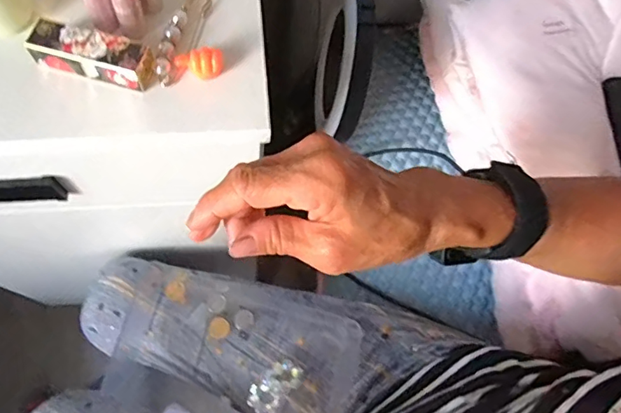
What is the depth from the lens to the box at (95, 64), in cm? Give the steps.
Edges: (26, 37), (154, 71)
True size parallel to the image plane ≈ 8.3 cm
Apparent size = √((154 − 26)² + (71 − 37)²) = 132 px
Focal length ≈ 510 px
Depth = focal length × true size / apparent size = 510 × 8.3 / 132 = 32.1 cm
